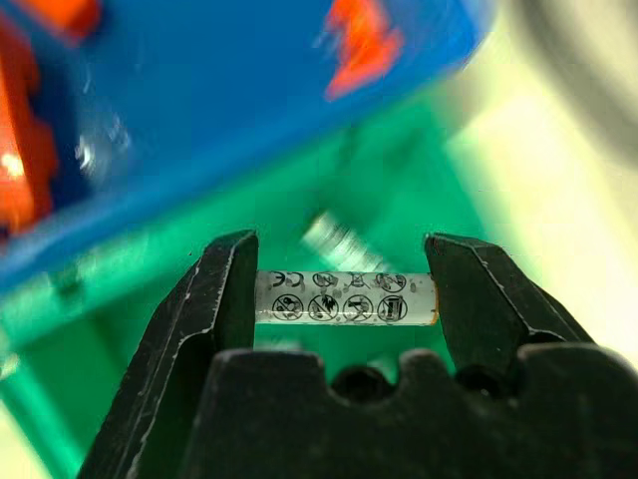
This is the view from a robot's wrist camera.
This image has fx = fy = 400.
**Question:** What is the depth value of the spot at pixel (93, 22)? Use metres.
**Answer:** 0.158

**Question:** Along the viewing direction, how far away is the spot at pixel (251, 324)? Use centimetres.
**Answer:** 9.5

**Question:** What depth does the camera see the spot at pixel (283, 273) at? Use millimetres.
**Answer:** 105

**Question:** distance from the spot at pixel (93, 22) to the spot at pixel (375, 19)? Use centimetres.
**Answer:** 11.5

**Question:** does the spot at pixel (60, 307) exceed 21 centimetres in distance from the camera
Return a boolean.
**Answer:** False

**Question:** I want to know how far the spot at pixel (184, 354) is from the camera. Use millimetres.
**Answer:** 61

